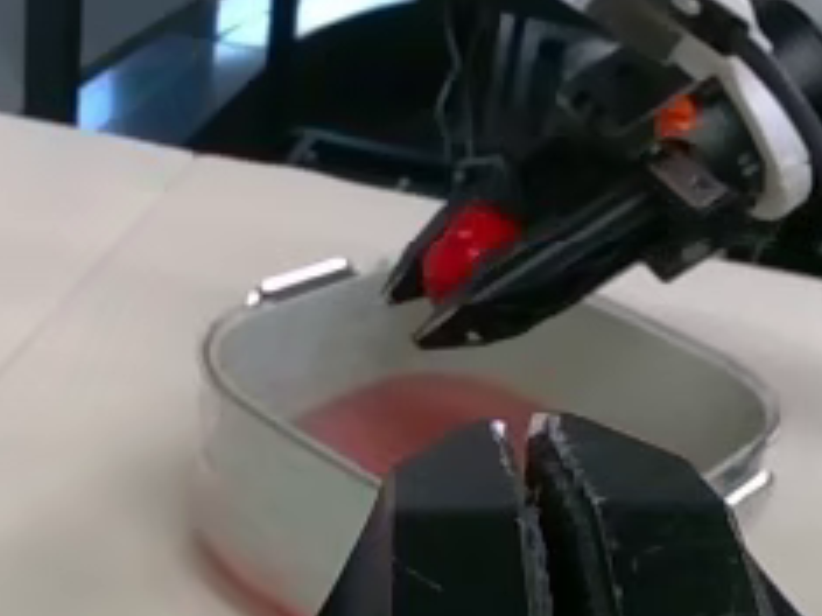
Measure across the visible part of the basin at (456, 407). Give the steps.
Physical span: about 14.8 cm
Edge pixels: (198, 472), (704, 345)
Span in pixels = sqrt((704 - 198)^2 + (472 - 345)^2) = 522 px
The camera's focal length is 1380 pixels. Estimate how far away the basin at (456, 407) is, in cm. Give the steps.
Depth = focal length * physical span / span in pixels = 1380 * 14.8 / 522 = 39.1 cm
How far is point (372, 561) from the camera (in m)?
0.07
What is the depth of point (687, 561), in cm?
7.3
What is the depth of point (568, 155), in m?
0.37
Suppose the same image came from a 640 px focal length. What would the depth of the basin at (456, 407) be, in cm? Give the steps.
Depth = focal length * physical span / span in pixels = 640 * 14.8 / 522 = 18.1 cm
